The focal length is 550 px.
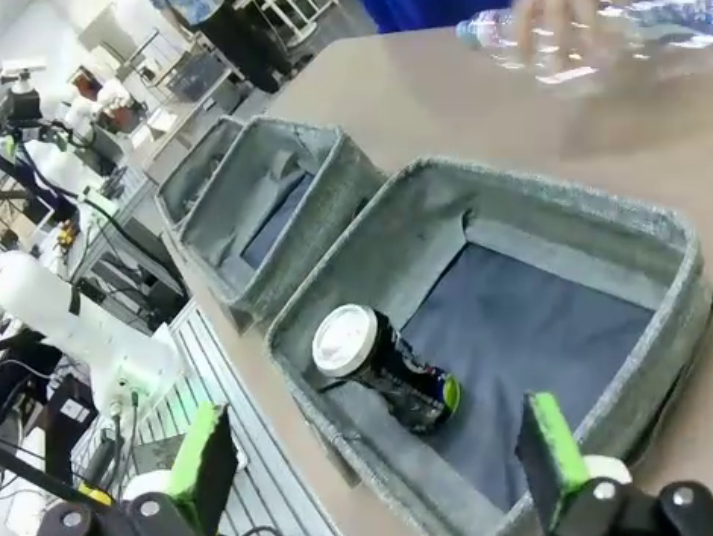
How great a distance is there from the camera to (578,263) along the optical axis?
1.253 feet

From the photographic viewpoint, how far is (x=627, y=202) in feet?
0.97

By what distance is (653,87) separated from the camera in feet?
1.48

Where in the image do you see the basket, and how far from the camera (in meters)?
[572, 201], 0.338 meters

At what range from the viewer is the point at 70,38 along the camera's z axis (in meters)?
4.97

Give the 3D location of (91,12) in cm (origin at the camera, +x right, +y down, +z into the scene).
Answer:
(-285.0, -270.4, 493.7)

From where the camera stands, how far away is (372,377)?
1.141 ft

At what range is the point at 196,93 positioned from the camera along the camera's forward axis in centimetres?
229.8

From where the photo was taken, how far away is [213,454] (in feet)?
0.41

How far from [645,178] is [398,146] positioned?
14.05 inches

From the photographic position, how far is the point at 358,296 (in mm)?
491

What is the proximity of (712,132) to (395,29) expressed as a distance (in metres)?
0.75

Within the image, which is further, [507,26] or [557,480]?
[507,26]

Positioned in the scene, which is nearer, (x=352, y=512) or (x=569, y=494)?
(x=569, y=494)

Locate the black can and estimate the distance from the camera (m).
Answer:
[390,365], 0.349 m

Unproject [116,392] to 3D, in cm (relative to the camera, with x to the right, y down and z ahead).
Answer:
(-47.3, 24.6, 98.9)

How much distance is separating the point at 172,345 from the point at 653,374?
39.38 inches

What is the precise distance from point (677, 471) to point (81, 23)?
6.26 metres

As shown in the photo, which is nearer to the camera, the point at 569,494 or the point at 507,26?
the point at 569,494
